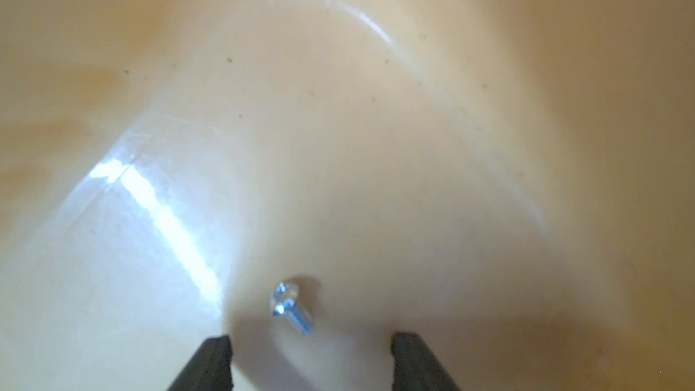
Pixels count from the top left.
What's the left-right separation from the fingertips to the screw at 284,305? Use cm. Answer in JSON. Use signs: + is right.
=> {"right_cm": -0.7}
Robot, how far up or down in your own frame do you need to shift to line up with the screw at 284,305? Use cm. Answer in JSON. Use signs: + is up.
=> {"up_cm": 0.7}
